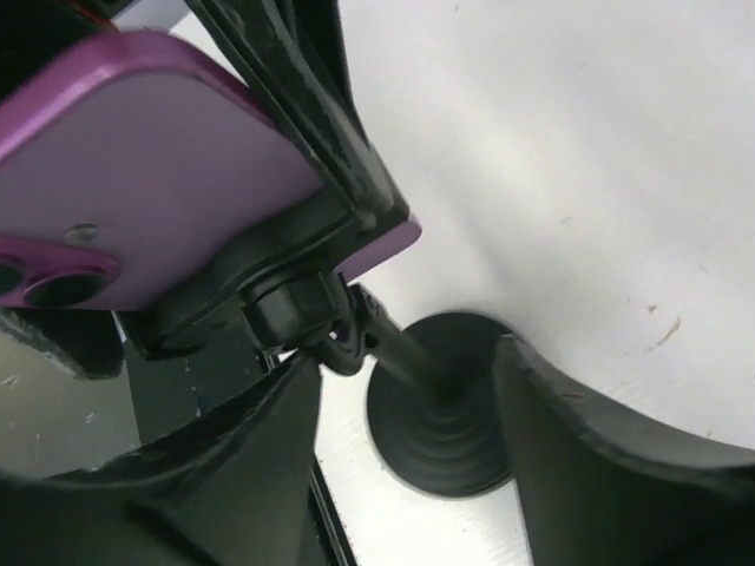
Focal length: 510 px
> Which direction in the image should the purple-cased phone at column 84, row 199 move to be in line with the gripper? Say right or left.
right
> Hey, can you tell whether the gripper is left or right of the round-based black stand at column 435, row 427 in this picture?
left
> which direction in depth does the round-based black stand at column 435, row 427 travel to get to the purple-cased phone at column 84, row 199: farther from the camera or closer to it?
closer
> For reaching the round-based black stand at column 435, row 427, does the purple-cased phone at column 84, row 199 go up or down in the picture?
down
